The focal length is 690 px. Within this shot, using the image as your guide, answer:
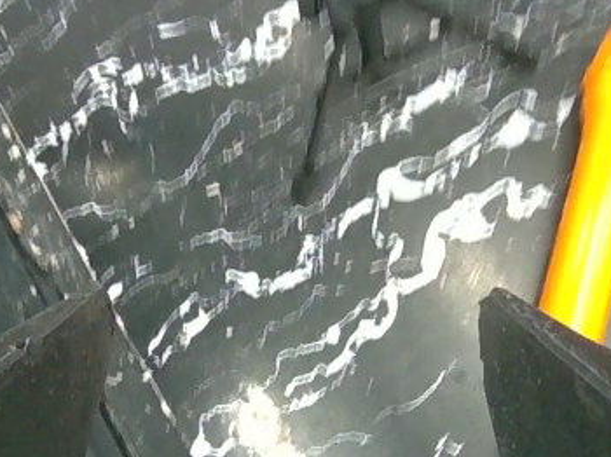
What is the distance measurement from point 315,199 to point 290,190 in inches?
0.62

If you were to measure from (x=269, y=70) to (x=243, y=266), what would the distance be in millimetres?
125

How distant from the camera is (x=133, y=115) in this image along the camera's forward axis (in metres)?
0.439

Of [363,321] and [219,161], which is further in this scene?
[219,161]

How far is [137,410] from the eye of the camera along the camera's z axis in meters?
0.395

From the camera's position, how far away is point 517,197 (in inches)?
15.03

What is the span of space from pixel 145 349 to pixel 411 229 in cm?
16.9

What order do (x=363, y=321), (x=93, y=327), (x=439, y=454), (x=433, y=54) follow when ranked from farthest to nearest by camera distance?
(x=433, y=54) > (x=363, y=321) > (x=439, y=454) > (x=93, y=327)

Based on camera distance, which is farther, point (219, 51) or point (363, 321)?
point (219, 51)

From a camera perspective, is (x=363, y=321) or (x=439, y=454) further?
(x=363, y=321)

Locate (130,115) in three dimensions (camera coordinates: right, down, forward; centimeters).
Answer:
(-11.3, -7.3, 43.9)

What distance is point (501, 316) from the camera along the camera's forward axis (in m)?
0.134

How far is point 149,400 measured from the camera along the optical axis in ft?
1.293

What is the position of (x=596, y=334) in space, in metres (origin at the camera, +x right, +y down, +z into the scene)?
(0.140, 0.051, 0.332)

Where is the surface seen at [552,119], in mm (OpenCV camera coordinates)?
(140, -62, 389)

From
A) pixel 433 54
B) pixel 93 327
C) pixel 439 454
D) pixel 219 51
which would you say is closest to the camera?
pixel 93 327

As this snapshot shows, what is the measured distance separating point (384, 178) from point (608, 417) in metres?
0.314

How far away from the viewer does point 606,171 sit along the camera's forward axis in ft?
1.117

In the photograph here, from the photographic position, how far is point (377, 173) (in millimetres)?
400

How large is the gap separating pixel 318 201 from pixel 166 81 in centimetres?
13.1

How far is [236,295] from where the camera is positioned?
1.305 feet

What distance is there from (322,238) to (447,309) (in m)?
0.081

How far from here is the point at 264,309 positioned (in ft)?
1.288
